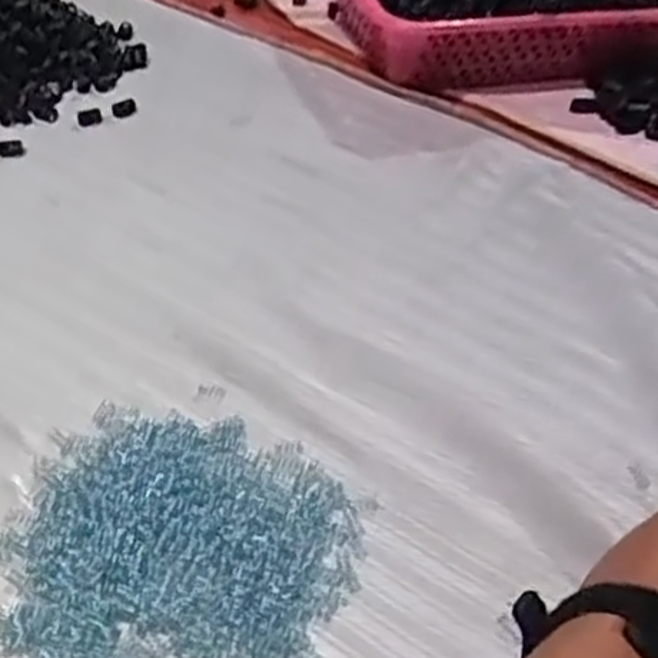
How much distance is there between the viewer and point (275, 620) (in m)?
0.429

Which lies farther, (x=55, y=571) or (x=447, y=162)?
(x=447, y=162)

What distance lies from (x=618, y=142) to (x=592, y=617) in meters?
0.573

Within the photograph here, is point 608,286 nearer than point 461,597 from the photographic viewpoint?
No

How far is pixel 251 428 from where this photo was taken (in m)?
0.523

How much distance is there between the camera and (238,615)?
42.6 centimetres

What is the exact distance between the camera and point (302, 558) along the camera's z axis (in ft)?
1.496

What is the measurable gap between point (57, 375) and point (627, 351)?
0.363 m

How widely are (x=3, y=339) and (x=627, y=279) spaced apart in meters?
0.428

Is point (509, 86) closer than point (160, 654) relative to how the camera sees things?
No

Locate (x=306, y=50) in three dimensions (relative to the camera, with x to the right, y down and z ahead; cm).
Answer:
(-2.4, -25.9, 89.4)

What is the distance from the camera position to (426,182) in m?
0.749

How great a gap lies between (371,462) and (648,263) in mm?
295

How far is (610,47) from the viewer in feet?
2.803

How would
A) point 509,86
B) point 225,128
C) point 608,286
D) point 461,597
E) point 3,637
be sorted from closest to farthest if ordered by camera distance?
1. point 3,637
2. point 461,597
3. point 608,286
4. point 225,128
5. point 509,86

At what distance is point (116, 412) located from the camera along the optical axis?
519mm

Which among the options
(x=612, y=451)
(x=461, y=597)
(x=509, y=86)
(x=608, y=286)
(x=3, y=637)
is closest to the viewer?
(x=3, y=637)

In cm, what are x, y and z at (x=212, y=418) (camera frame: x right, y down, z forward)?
(-6.9, 5.3, 52.6)

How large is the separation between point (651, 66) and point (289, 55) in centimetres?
32.2

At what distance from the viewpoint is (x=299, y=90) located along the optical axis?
0.829 m

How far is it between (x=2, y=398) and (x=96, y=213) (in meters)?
0.198

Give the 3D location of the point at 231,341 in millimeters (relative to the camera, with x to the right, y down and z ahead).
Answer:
(-63, 8, 576)

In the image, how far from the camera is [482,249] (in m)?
0.685
